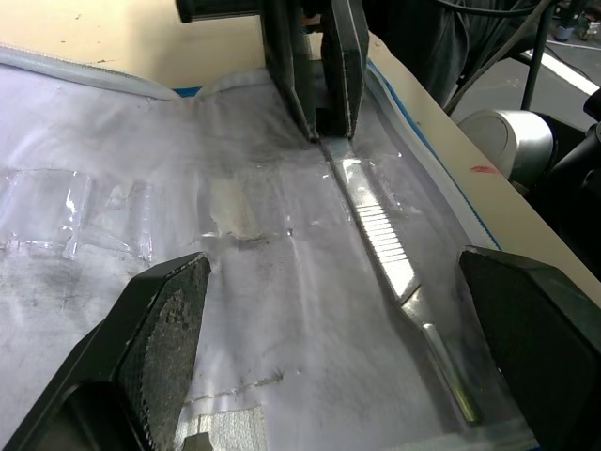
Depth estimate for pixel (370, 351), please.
approximately 8.7 centimetres
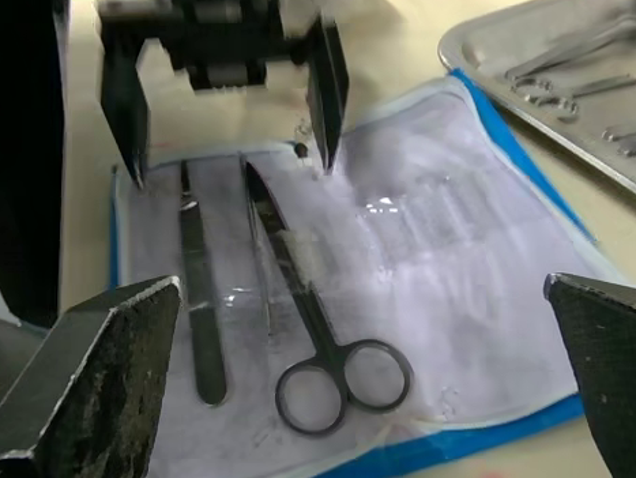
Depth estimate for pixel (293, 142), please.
approximately 25.4 centimetres
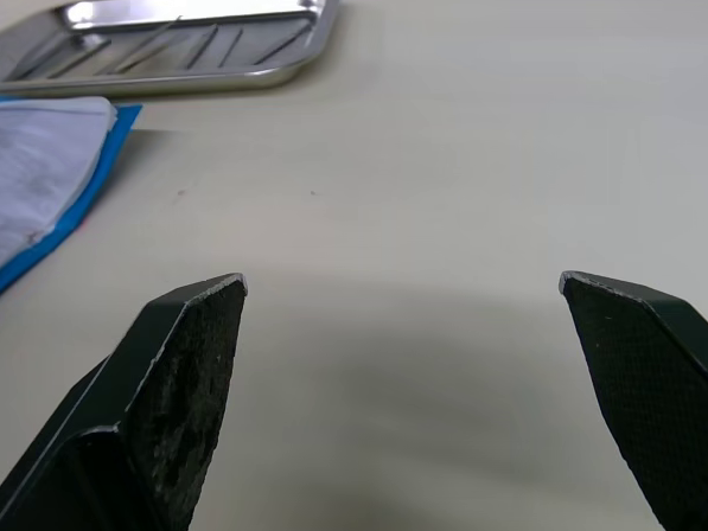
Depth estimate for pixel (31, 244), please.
approximately 21.6 centimetres
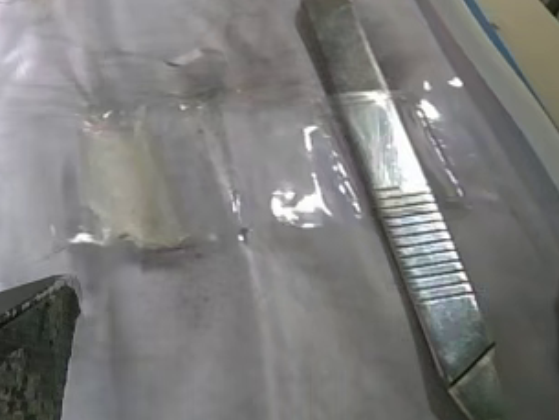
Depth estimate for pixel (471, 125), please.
approximately 12.5 centimetres
